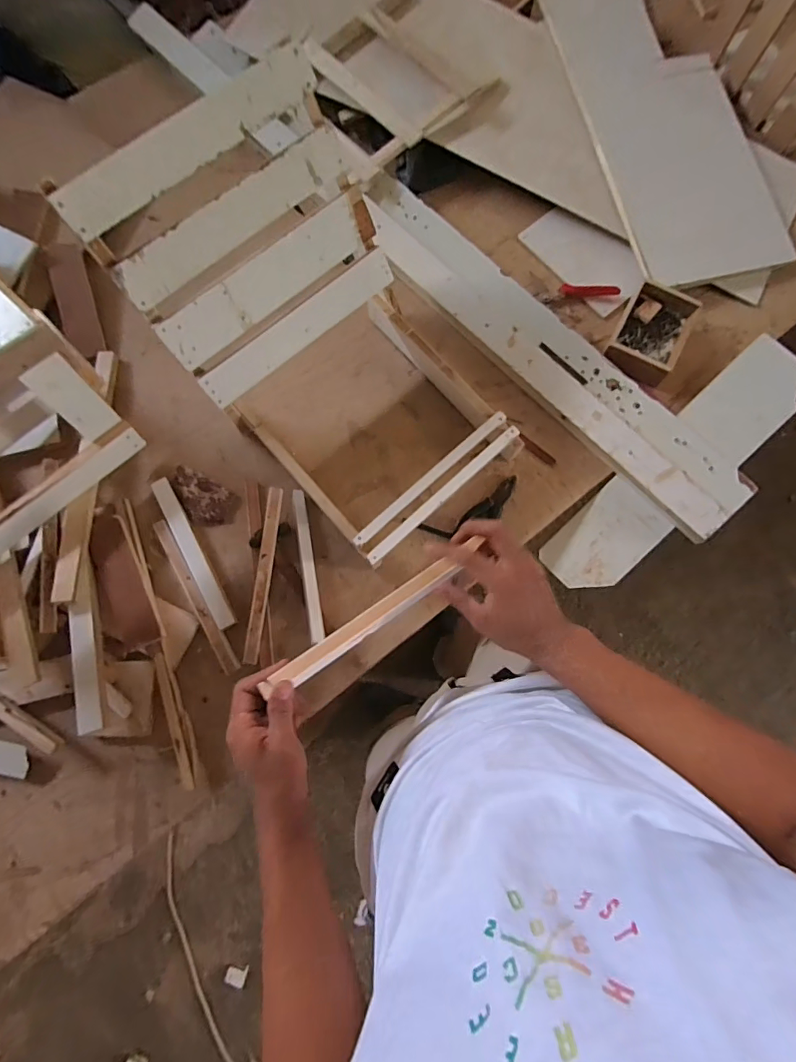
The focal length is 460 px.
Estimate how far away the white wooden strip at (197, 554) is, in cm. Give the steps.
Endpoints: (157, 480), (229, 627)
Actual size ≈ 24.4 cm
Apparent size = √((229 - 157)² + (627 - 480)²) = 164 px
Distance from the camera = focal length · actual size / apparent size = 460 · 24.4 / 164 = 68.4 cm
